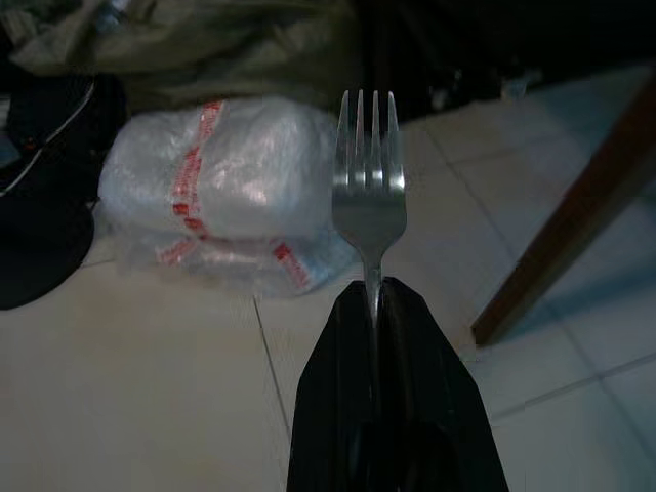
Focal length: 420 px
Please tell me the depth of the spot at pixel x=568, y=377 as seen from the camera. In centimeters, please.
Approx. 76.6 cm.

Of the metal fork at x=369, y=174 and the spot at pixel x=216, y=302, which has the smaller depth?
The metal fork at x=369, y=174.

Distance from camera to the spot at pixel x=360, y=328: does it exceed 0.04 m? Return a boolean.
True

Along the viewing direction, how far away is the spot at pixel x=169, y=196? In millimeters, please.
Approx. 707 mm.

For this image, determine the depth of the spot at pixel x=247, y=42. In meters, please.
Approx. 0.771 m.

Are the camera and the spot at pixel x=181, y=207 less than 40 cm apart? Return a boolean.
False

